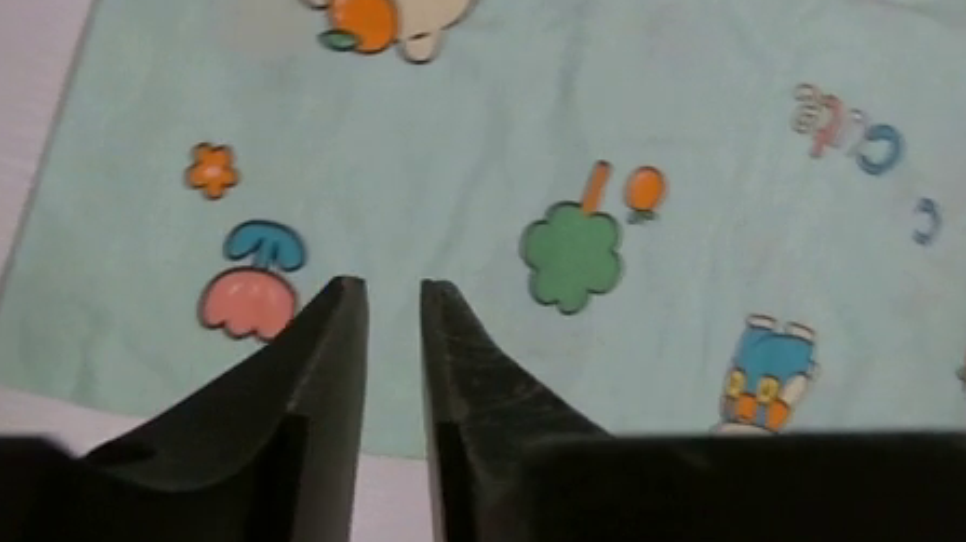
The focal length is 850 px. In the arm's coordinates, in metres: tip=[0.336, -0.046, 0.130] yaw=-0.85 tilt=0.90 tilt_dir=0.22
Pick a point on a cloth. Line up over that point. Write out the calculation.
Cloth: at (623, 7)
Where the gripper would land: (193, 213)
Gap right in the image: about 0.171 m
Gap up in the image: about 0.067 m
Image right, in the arm's axes = (cos(yaw), sin(yaw)) = (cos(-0.85), sin(-0.85)) = (0.660, -0.751)
Image up, in the arm's axes = (-sin(yaw), cos(yaw)) = (0.751, 0.660)
Move = gap right * image right + gap up * image up = 0.171 * (0.660, -0.751) + 0.067 * (0.751, 0.660) = (0.163, -0.084) m
New position = tip + move = (0.336, -0.046) + (0.163, -0.084) = (0.499, -0.130) m
Distance to move = sqrt(0.163^2 + (-0.084)^2) = 0.183 m
Lined up before moving (within 0.02 m)? 0.183 >= 0.02, so no
